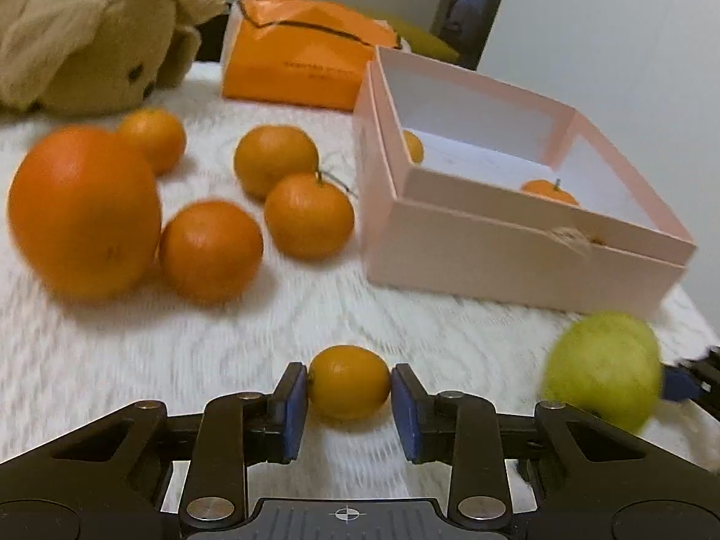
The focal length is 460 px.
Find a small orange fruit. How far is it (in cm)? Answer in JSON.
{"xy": [348, 380], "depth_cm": 14.0}
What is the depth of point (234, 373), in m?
0.17
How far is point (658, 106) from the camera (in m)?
0.53
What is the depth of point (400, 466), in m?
0.16
